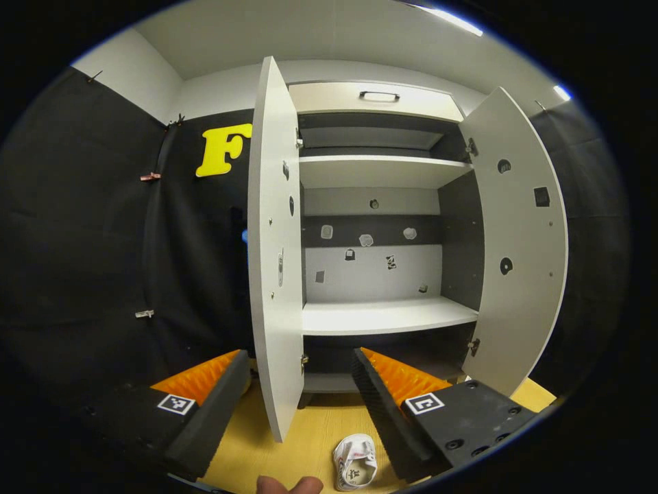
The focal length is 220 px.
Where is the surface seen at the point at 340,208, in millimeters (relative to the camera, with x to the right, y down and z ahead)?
(41, -150, 752)

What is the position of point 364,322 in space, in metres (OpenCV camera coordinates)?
(0.094, 0.214, 0.523)

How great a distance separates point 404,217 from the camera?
748 millimetres

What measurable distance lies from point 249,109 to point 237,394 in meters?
1.256

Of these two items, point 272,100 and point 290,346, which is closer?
point 272,100

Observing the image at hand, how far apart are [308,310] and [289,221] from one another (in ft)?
1.262

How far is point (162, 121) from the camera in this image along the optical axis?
2.618 ft

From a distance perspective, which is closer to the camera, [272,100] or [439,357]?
[272,100]

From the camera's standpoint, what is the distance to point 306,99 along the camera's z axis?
1.575ft

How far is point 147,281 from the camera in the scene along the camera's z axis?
70.4cm

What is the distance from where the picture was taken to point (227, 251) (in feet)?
2.741

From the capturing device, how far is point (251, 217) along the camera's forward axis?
21.2cm

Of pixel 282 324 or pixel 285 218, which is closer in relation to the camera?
pixel 282 324

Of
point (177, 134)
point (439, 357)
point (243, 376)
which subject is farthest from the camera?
point (177, 134)

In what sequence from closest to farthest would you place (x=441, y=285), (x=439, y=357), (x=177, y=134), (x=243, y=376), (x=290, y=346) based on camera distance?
1. (x=243, y=376)
2. (x=290, y=346)
3. (x=439, y=357)
4. (x=441, y=285)
5. (x=177, y=134)

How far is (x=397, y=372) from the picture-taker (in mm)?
107

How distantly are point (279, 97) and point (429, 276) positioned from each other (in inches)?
29.94

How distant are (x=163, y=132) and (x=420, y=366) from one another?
163.5 cm

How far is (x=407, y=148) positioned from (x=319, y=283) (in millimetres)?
667

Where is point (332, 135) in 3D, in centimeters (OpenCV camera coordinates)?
(2.2, -41.8, 64.2)

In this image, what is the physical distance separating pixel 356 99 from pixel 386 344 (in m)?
0.891

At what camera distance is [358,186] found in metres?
0.733

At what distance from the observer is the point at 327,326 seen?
19.38 inches
